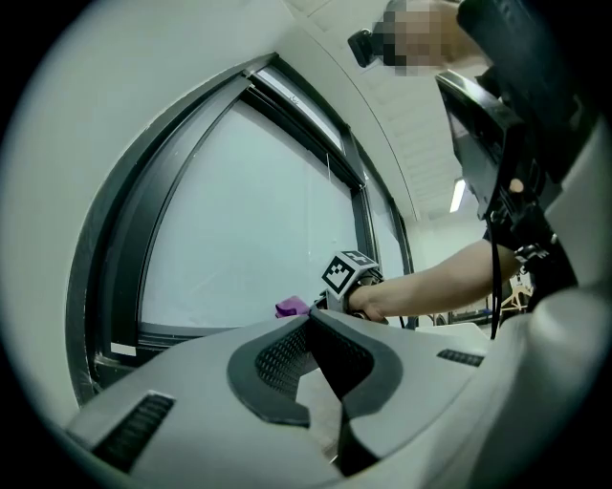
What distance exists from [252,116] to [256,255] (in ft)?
1.72

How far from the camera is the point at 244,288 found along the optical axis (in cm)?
29.5

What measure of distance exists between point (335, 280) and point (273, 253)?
7.80 inches

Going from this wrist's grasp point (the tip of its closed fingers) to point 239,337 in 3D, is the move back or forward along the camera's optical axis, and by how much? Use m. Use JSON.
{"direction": "back", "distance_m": 0.041}

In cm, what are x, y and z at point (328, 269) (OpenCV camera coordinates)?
(3.8, 4.7, 25.4)

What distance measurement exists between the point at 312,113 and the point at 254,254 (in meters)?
1.23

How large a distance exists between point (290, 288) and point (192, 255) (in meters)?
0.25

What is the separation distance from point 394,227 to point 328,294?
2.10 m

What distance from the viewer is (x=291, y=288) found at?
39.1 centimetres

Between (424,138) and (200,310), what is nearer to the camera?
(200,310)

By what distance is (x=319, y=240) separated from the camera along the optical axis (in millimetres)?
538

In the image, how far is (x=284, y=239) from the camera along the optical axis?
415 millimetres

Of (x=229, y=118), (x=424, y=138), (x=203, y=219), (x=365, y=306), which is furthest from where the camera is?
(x=424, y=138)

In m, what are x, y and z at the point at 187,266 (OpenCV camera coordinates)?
(-0.222, 0.044, 0.223)

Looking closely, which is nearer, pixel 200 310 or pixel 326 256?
pixel 200 310

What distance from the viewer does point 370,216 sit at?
30.76 inches

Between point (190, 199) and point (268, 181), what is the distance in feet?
0.76

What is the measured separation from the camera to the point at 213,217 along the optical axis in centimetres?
28.0

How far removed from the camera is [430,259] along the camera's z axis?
6.936 ft

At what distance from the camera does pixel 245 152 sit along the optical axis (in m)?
0.37

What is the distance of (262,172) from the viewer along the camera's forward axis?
407mm

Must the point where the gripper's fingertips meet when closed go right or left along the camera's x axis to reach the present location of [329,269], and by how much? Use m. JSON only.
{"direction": "right", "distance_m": 0.032}

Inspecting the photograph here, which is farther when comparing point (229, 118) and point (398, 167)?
point (398, 167)

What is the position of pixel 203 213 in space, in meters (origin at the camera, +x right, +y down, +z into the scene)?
(-0.220, -0.064, 0.264)

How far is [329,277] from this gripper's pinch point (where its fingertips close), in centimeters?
14.1

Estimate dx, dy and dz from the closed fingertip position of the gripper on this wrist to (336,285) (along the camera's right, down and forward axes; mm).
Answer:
(41, 16, 124)

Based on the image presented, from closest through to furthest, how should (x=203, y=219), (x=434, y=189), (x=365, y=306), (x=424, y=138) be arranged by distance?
(x=365, y=306) < (x=203, y=219) < (x=424, y=138) < (x=434, y=189)
